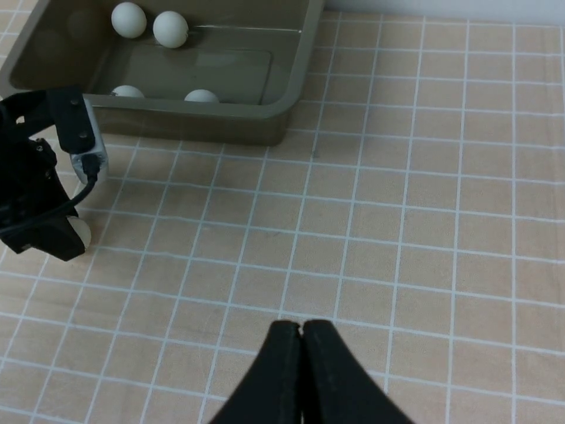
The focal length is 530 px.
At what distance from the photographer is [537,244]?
0.47 metres

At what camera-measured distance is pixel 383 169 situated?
52.4 centimetres

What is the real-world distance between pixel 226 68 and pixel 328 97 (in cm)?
12.8

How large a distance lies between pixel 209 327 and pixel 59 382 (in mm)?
137

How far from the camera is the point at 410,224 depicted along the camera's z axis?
0.49 meters

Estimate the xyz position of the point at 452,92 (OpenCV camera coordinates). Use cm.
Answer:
(17.6, -12.4, 55.7)

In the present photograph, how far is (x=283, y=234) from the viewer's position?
1.655 ft

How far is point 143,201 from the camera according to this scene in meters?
0.54

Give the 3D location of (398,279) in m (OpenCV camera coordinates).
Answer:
(0.102, 0.059, 0.468)

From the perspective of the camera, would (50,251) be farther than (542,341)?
Yes

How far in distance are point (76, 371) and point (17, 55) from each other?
0.32m

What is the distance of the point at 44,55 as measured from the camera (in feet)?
1.87

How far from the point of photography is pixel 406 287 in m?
0.46

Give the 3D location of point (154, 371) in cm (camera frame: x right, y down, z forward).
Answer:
(-11.0, 13.8, 45.9)

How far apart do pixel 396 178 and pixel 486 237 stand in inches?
3.92

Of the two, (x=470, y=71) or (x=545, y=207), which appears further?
(x=470, y=71)

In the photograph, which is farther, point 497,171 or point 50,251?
point 497,171

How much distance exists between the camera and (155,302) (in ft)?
1.60

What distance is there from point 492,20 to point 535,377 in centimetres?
38.8

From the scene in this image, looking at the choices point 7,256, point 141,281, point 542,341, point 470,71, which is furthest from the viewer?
point 470,71

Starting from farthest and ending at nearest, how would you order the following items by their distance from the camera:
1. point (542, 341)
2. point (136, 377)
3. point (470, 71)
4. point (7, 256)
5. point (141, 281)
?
point (470, 71)
point (7, 256)
point (141, 281)
point (136, 377)
point (542, 341)

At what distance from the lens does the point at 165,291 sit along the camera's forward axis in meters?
0.49

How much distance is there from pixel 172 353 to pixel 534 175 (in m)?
0.37
